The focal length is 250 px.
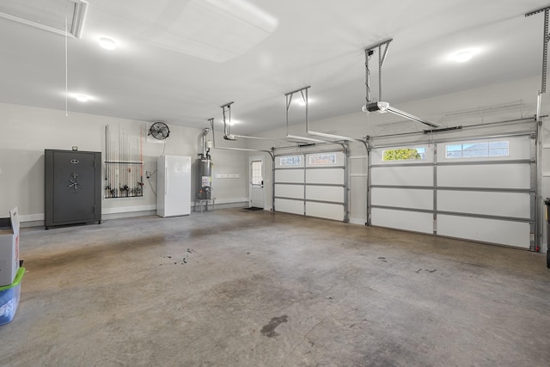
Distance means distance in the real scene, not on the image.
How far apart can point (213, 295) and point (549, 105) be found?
567cm

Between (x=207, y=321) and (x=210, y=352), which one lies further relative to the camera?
(x=207, y=321)

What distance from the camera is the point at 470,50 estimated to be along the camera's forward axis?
125 inches

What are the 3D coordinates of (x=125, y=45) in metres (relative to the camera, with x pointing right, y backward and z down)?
(-1.79, -3.00, -1.65)

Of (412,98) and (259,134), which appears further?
(259,134)

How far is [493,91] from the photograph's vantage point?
4391 mm

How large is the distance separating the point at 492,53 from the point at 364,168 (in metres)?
3.31

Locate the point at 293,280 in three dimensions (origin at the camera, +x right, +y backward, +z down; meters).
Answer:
(0.22, -2.91, 1.13)

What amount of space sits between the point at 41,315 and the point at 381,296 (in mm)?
3131

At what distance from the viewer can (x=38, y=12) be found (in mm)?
2334

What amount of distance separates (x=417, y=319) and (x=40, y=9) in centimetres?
436

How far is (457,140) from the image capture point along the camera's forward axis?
4.76 meters

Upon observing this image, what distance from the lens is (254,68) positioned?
363 centimetres

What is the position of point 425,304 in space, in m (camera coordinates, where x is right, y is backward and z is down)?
(1.44, -2.38, 1.16)

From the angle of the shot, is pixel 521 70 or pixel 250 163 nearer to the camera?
pixel 521 70

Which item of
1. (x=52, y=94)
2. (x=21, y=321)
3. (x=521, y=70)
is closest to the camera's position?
(x=21, y=321)

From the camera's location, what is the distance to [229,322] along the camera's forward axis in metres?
2.06

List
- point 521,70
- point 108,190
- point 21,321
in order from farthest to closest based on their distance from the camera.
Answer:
point 108,190, point 521,70, point 21,321

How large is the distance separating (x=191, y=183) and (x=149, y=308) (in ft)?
20.4

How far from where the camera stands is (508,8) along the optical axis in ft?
7.76

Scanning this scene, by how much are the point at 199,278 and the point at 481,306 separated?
9.55 feet

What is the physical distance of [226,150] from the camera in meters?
9.16

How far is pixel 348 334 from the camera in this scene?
192 centimetres
